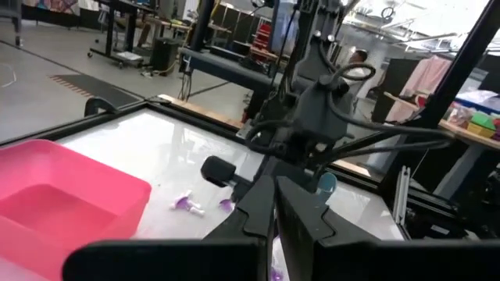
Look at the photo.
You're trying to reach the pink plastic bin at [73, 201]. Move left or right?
left
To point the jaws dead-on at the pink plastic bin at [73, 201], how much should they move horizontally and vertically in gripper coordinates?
left: 10.3 in / down: 5.6 in
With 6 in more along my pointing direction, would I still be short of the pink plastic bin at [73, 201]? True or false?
true
